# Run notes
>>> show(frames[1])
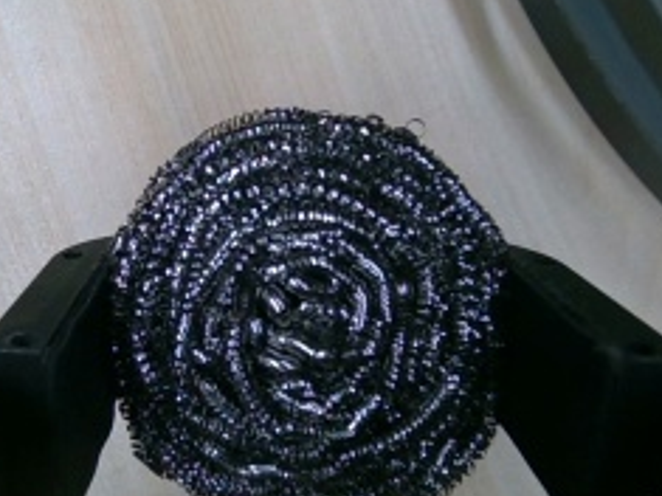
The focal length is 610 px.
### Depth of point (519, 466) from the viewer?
About 0.173 m.

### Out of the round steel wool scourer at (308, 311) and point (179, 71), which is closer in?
The round steel wool scourer at (308, 311) sits closer.

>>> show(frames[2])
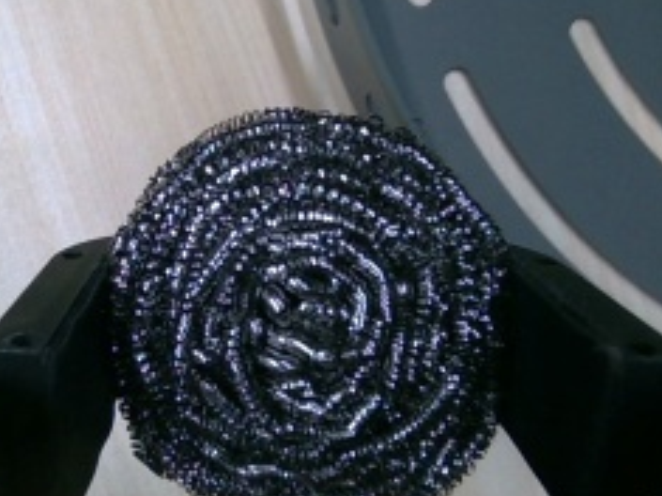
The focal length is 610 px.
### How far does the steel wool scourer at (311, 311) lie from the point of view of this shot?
0.082 m.

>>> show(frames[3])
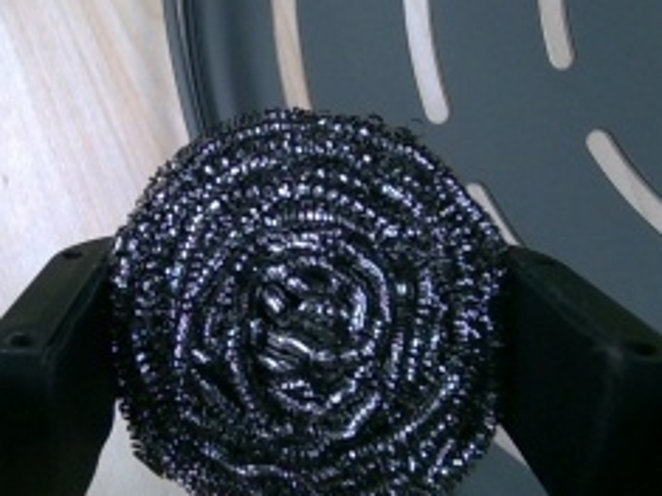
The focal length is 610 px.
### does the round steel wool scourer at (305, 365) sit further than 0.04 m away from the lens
Yes.

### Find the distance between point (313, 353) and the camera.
That's 0.082 m.

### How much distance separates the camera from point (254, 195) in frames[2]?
About 0.081 m from the camera.

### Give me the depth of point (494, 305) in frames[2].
Point (494, 305) in frames[2] sits about 0.089 m away.

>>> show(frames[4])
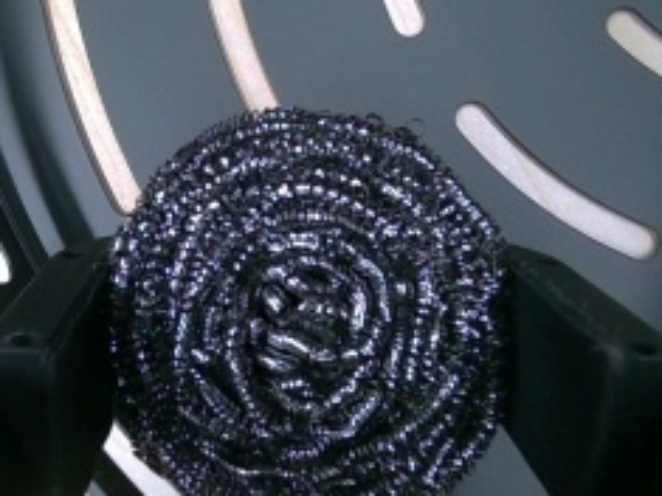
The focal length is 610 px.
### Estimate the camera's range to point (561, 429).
About 0.079 m.

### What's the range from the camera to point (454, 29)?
Around 0.152 m.

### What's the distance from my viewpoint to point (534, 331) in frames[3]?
Roughly 0.086 m.

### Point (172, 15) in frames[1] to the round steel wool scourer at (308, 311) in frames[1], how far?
Just about 0.105 m.

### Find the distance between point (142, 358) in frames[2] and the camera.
Somewhere near 0.082 m.

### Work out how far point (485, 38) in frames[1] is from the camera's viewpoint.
It's roughly 0.165 m from the lens.

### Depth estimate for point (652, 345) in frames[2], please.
That's 0.072 m.

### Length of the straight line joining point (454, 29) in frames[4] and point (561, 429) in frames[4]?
Roughly 0.104 m.

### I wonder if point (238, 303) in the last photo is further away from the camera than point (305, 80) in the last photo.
No.

